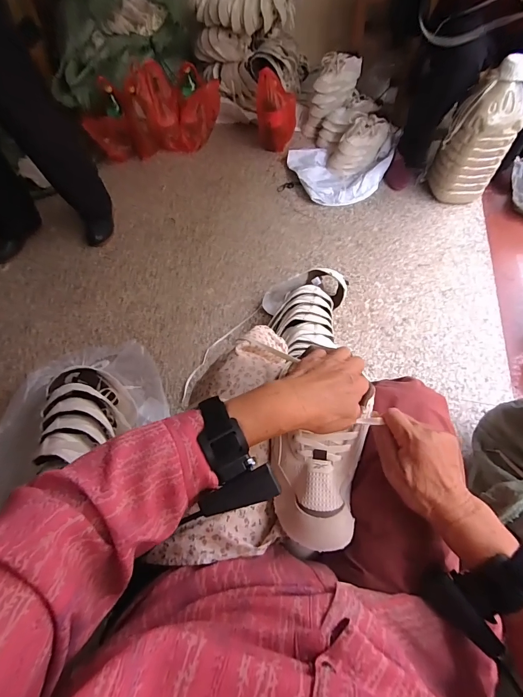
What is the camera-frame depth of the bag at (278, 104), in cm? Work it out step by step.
Edge pixels: (269, 68), (269, 151)
Physical size across the line of sight ~ 33.6 cm
Size in the image = 151 - 68 = 83 px
Focal length ~ 340 px
Distance = focal length * physical size / size in the image = 340 * 33.6 / 83 = 137.6 cm
